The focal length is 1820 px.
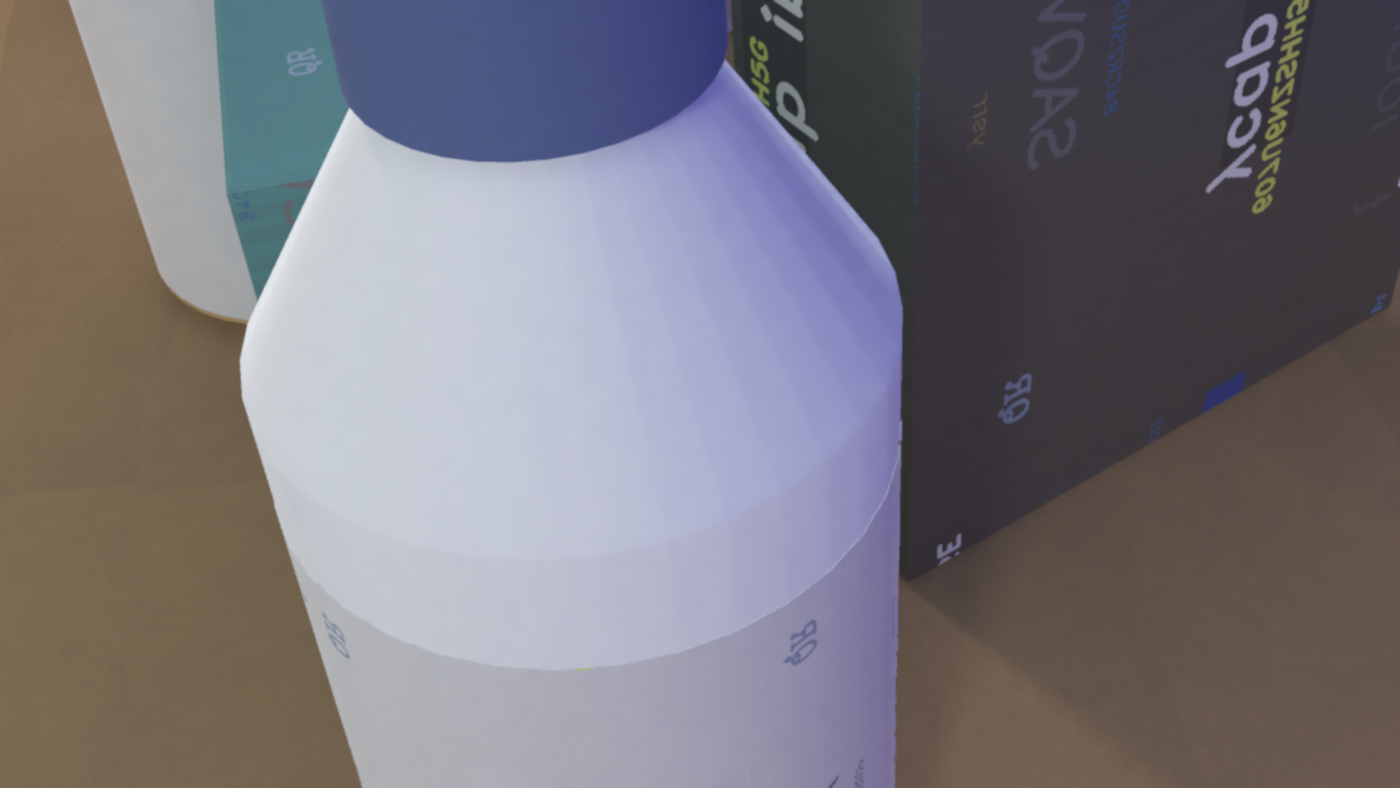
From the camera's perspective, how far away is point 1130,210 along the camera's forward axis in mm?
233

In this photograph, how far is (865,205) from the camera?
0.716ft

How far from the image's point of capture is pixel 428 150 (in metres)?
0.130

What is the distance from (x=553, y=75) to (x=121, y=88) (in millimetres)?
169

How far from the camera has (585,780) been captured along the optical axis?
155mm

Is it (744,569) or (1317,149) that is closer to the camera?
(744,569)

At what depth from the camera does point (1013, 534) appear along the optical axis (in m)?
0.258

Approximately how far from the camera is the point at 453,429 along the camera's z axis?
136 millimetres

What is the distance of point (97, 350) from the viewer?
0.301 meters

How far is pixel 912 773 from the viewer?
0.751 ft

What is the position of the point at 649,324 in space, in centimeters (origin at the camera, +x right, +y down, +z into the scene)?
(-0.4, -0.5, 13.5)

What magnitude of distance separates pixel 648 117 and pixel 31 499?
17.9 cm

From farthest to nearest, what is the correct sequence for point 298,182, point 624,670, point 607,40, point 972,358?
point 972,358, point 298,182, point 624,670, point 607,40

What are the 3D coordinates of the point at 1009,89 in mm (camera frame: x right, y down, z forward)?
(35, -35, 206)

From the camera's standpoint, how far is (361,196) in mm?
138

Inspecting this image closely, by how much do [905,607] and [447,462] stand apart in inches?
4.90

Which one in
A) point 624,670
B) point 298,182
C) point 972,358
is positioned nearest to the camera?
point 624,670

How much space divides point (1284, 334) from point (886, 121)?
0.098m

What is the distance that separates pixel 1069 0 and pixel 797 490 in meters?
0.087

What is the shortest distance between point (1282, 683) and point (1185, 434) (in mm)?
47

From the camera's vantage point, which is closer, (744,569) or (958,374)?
(744,569)

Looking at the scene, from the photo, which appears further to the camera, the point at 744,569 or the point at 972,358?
the point at 972,358

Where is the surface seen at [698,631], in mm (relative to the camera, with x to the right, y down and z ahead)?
(0, 19, 146)
